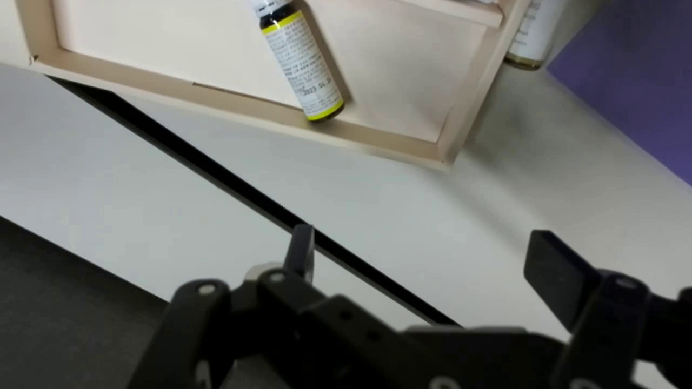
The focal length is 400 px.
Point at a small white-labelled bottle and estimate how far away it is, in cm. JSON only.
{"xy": [284, 26], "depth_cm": 21.5}
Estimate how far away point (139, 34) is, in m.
0.234
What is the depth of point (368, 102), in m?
0.249
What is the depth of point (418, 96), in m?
0.245
